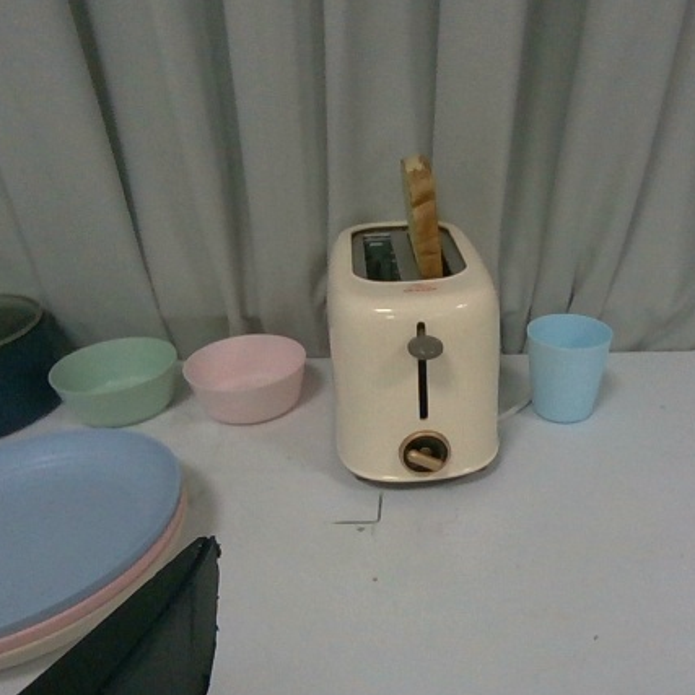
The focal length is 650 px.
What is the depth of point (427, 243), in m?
0.51
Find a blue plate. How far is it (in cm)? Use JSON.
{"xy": [18, 529], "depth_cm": 48.6}
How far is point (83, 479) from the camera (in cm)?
53.3
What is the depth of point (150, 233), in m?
0.64
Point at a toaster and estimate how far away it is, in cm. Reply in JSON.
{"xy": [415, 350], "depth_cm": 44.3}
